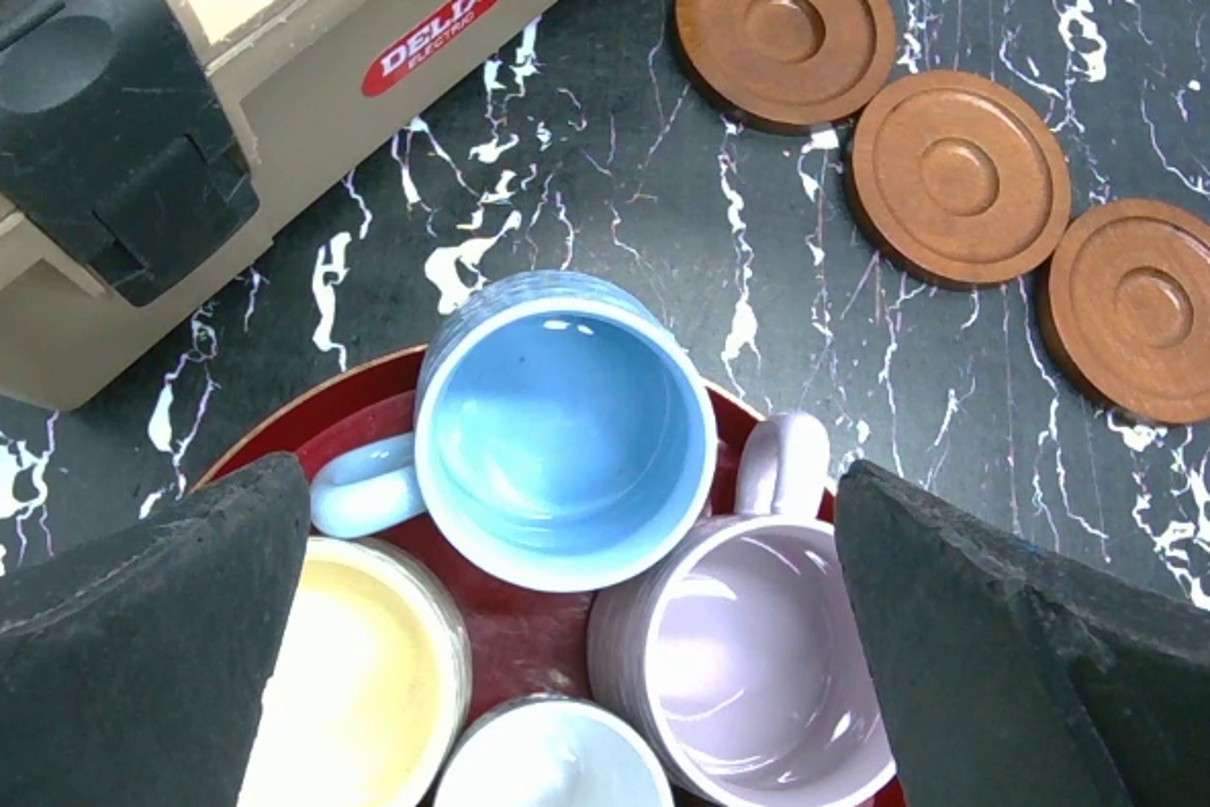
Which of the light blue mug located at <552, 456> or the mauve mug located at <728, 667> leaves more empty space between itself and the top of the image?
=> the mauve mug
If the screen darkens row by row starting at the top, which of the mauve mug located at <728, 667> or the light blue mug located at <552, 456> goes dark first?
=> the light blue mug
